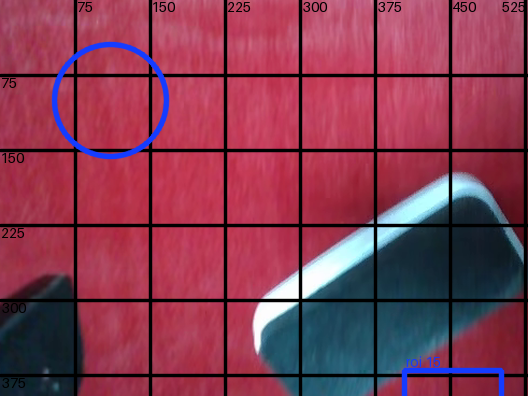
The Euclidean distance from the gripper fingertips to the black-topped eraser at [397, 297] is 17.7 cm.
